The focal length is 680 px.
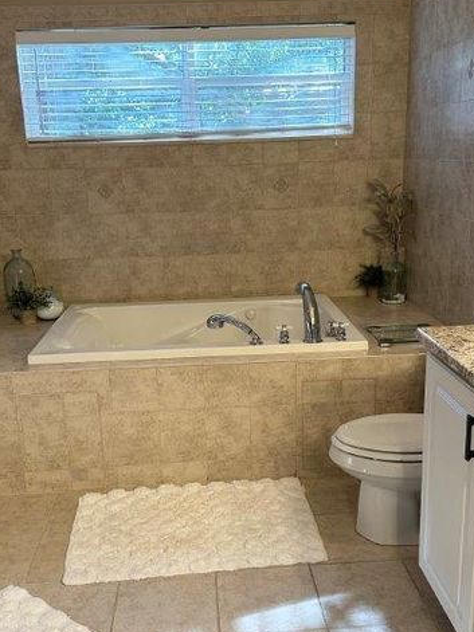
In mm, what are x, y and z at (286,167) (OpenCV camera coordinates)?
(278, -834, 3825)

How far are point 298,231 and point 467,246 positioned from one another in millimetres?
1117

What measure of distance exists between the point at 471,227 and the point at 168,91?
1.79 metres

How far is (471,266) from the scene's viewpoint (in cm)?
299

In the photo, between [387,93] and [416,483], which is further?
[387,93]

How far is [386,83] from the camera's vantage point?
12.4 feet

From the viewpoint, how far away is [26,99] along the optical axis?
12.1ft

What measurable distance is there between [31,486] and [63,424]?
0.32 meters

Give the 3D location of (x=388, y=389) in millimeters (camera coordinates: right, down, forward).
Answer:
(650, 318, 2896)

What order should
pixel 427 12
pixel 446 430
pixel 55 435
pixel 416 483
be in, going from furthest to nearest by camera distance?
pixel 427 12
pixel 55 435
pixel 416 483
pixel 446 430

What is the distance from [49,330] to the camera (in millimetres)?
3237

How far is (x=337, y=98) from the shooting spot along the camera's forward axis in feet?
12.5

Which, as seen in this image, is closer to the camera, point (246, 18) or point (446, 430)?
point (446, 430)

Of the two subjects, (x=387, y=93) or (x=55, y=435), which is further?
(x=387, y=93)

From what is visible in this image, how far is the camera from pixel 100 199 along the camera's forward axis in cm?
377

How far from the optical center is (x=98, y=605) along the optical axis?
2.14 metres

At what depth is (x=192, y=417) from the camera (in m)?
2.85

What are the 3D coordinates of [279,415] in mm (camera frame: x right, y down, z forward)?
(183, 424, 2870)

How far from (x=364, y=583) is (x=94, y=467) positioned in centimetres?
124

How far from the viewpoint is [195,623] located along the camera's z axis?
6.71 ft

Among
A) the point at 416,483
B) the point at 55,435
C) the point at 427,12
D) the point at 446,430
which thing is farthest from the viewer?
the point at 427,12

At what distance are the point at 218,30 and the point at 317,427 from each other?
2176 millimetres

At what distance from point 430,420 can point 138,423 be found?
1.37m
